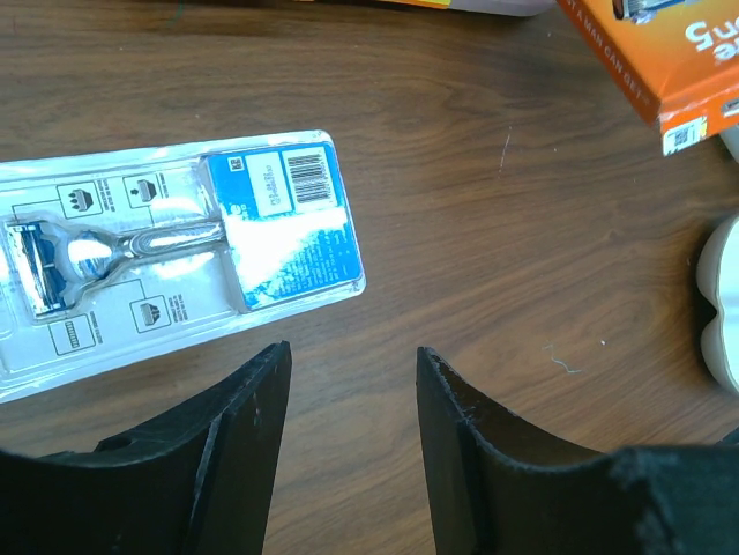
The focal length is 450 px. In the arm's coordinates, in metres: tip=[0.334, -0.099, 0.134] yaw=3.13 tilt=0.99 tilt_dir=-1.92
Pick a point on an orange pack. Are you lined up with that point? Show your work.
Orange pack: at (671, 51)
Going straight down, the gripper lands at: (263, 336)
Gap right in the picture: about 0.182 m
Gap up in the picture: about 0.151 m
Picture right, in the arm's axes = (cos(yaw), sin(yaw)) = (cos(3.13), sin(3.13)) = (-1.000, 0.012)
Picture up, in the arm's axes = (-sin(yaw), cos(yaw)) = (-0.012, -1.000)
Move = gap right * picture right + gap up * picture up = 0.182 * (-1.000, 0.012) + 0.151 * (-0.012, -1.000) = (-0.184, -0.149) m
Goal = tip + move = (0.334, -0.099) + (-0.184, -0.149) = (0.150, -0.248) m
Length of the move = sqrt((-0.184)^2 + (-0.149)^2) = 0.237 m
Lined up (within 0.02 m)? 0.237 >= 0.02, so no
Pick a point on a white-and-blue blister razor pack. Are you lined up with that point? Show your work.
White-and-blue blister razor pack: at (142, 253)
Going straight down, the gripper lands at: (263, 336)
Gap right in the picture: about -0.063 m
Gap up in the picture: about 0.041 m
Picture right, in the arm's axes = (cos(yaw), sin(yaw)) = (cos(3.13), sin(3.13)) = (-1.000, 0.012)
Picture up, in the arm's axes = (-sin(yaw), cos(yaw)) = (-0.012, -1.000)
Move = gap right * picture right + gap up * picture up = -0.063 * (-1.000, 0.012) + 0.041 * (-0.012, -1.000) = (0.063, -0.042) m
Goal = tip + move = (0.334, -0.099) + (0.063, -0.042) = (0.397, -0.141) m
Length of the move = sqrt(0.063^2 + (-0.042)^2) = 0.076 m
Lined up (within 0.02 m)? 0.076 >= 0.02, so no
